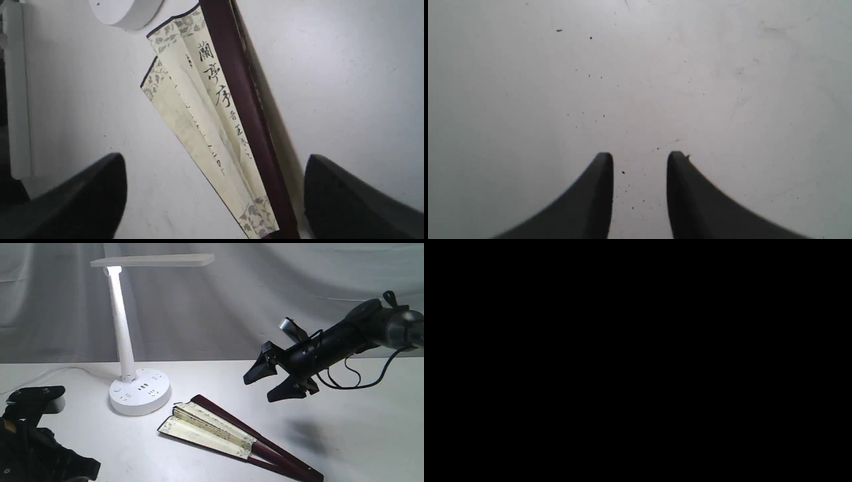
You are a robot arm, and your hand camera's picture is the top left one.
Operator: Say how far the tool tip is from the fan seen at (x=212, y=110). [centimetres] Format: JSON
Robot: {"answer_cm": 11.7}
